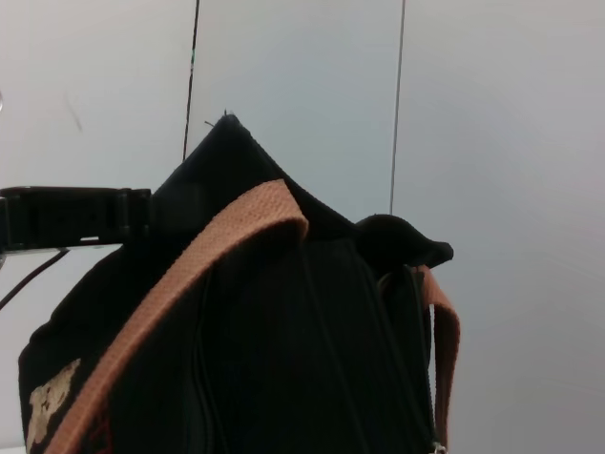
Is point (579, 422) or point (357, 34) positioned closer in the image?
point (579, 422)

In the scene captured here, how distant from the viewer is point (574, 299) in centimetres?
45.8

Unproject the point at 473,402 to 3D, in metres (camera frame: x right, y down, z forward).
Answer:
(0.147, 0.151, 0.498)

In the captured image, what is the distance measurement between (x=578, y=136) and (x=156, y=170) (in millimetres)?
497

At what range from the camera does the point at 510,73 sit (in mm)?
506

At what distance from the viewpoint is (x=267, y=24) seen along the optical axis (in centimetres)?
69.5

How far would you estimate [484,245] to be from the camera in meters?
0.504

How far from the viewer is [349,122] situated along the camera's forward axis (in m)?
0.610

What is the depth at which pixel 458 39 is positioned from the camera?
54.1cm

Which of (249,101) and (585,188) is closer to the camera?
(585,188)

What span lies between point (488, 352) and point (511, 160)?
16.6 centimetres

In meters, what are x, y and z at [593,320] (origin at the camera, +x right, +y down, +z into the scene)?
(0.225, 0.073, 0.449)

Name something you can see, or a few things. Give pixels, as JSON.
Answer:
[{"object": "bag", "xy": [284, 334]}]

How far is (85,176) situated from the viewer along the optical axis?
713mm

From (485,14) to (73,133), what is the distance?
48.2 cm

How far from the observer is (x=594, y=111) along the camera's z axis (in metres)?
0.462

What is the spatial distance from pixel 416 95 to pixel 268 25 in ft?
0.751
